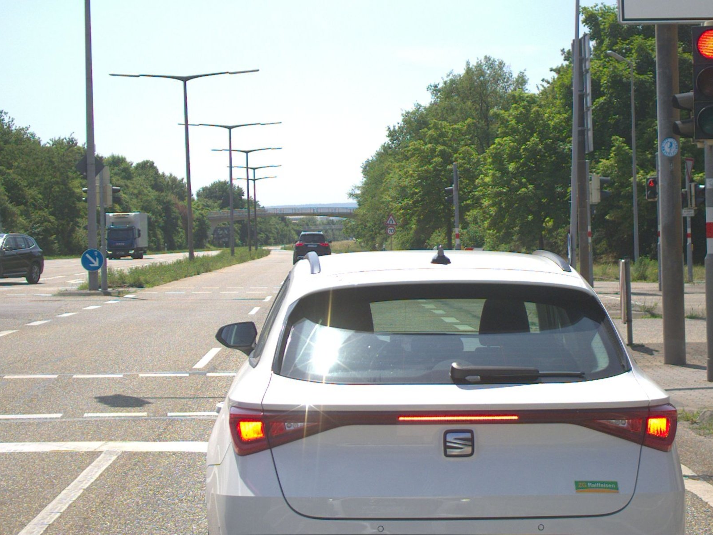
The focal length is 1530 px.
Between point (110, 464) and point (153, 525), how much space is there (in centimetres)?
215

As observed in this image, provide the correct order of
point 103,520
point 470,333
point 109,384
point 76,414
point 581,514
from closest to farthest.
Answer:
1. point 581,514
2. point 470,333
3. point 103,520
4. point 76,414
5. point 109,384

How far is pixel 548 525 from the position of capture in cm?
475

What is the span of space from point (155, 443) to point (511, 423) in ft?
22.1

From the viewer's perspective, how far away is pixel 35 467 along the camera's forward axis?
9.99 meters

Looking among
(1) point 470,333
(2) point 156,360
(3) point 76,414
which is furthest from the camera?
(2) point 156,360

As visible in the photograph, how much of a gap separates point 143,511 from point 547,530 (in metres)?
4.21

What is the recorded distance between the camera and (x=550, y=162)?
6522 centimetres

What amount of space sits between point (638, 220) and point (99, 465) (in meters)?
51.7

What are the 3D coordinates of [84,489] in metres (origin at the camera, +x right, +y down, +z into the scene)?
(-1.63, 1.32, 9.19)

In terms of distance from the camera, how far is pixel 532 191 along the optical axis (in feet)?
207

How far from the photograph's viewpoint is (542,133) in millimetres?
65114

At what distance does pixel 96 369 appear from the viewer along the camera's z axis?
17.3 meters

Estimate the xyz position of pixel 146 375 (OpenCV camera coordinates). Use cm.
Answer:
(-228, 116, 1660)

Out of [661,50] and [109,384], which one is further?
[661,50]

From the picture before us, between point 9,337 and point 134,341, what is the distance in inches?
95.6

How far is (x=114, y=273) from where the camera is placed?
4530 centimetres

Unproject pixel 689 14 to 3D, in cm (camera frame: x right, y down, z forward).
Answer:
(367, -276, 1682)

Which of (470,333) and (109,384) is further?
(109,384)

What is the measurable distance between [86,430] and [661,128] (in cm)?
5016

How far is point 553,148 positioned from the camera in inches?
2505

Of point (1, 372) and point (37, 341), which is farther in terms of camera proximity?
point (37, 341)

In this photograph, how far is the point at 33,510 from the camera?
8.49 m
